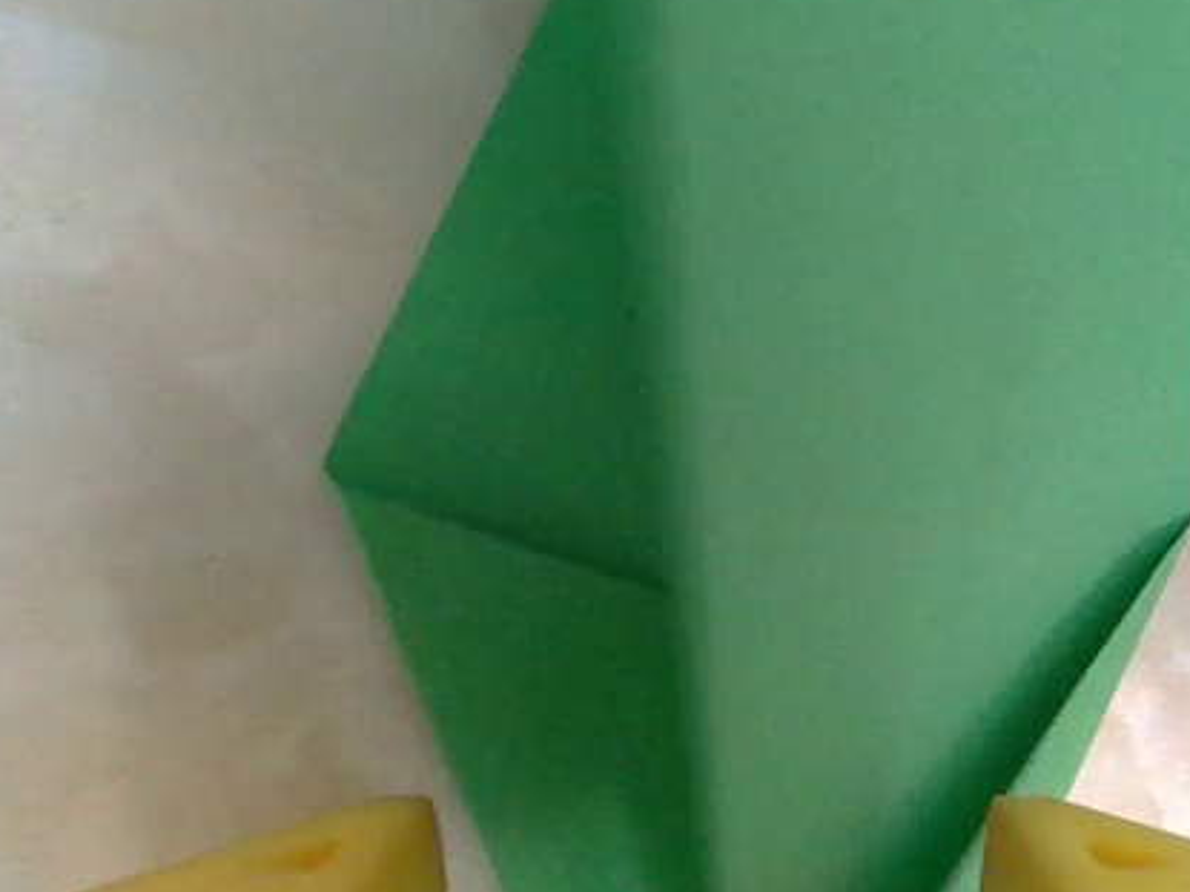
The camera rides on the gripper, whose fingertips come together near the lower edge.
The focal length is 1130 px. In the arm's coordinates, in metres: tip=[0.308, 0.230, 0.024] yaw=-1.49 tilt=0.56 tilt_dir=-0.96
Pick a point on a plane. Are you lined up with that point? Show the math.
Plane: at (881, 302)
Where the gripper would land: (645, 784)
Error right in the picture ≈ 0.027 m
Error up in the picture ≈ 0.044 m
Picture right, in the arm's axes = (cos(yaw), sin(yaw)) = (cos(-1.49), sin(-1.49)) = (0.081, -0.997)
Picture up, in the arm's axes = (-sin(yaw), cos(yaw)) = (0.997, 0.081)
Move = error right · picture right + error up · picture up = 0.027 · (0.081, -0.997) + 0.044 · (0.997, 0.081) = (0.046, -0.023) m
Goal = tip + move = (0.308, 0.230) + (0.046, -0.023) = (0.354, 0.207) m
Length of the move = √(0.046² + (-0.023)²) = 0.051 m
Lined up (within 0.02 m)? 0.051 ≥ 0.02, so no
